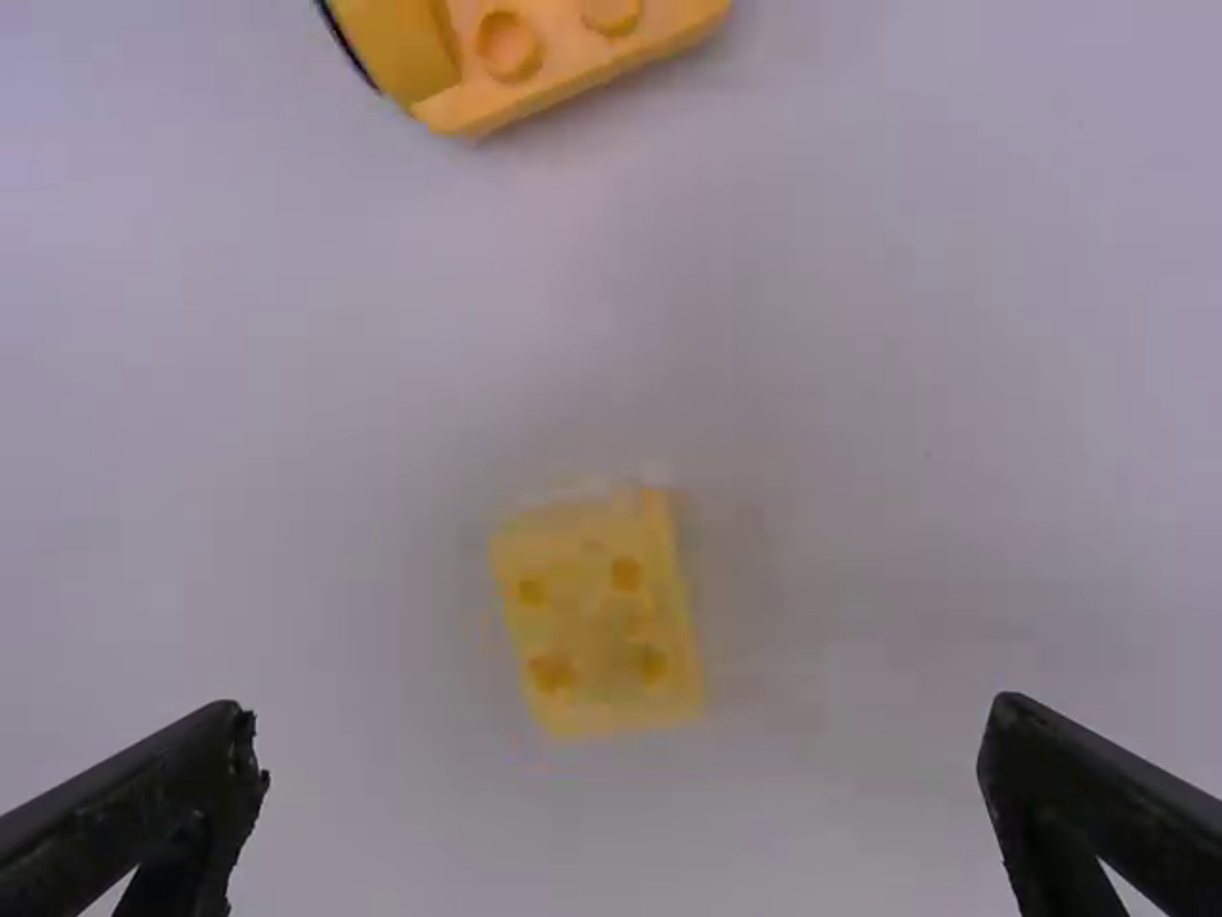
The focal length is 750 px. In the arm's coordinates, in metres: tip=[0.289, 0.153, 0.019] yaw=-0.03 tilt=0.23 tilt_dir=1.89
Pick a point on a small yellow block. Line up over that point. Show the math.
Small yellow block: pixel (594, 612)
Spot straight below the gripper: (635, 621)
Offset right in the image: about -0.007 m
Offset up in the image: about 0.001 m
Image right, in the arm's axes = (cos(yaw), sin(yaw)) = (cos(-0.03), sin(-0.03)) = (1.000, -0.030)
Image up, in the arm's axes = (-sin(yaw), cos(yaw)) = (0.030, 1.000)
Move = offset right * image right + offset up * image up = -0.007 * (1.000, -0.030) + 0.001 * (0.030, 1.000) = (-0.007, 0.001) m
New position = tip + move = (0.289, 0.153) + (-0.007, 0.001) = (0.282, 0.154) m
Length of the move = sqrt((-0.007)^2 + 0.001^2) = 0.007 m
Lined up already (within 0.02 m)? 0.007 < 0.02, so yes
